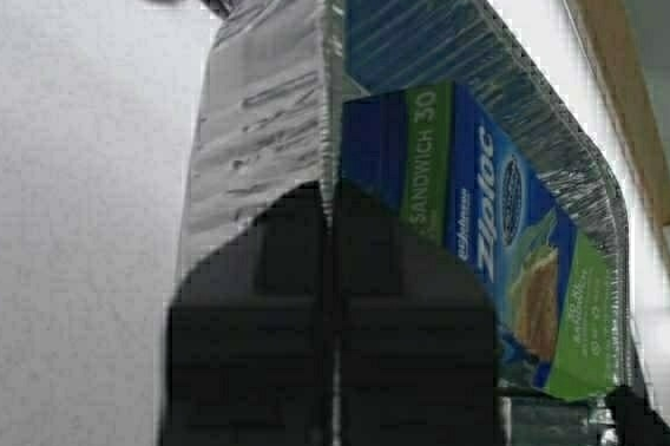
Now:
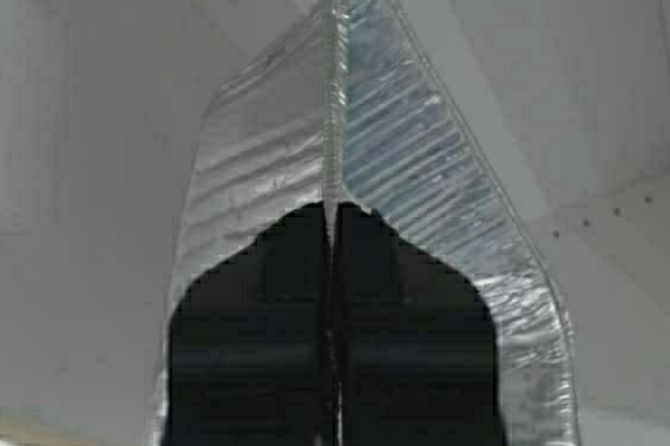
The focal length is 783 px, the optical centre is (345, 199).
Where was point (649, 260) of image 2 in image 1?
out of view
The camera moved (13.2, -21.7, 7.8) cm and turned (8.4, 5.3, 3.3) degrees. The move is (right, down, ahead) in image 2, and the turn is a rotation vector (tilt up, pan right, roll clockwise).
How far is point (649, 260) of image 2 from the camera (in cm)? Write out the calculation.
Same point in image 1: out of view, so can't triangulate
Depth ≈ 78.2 cm
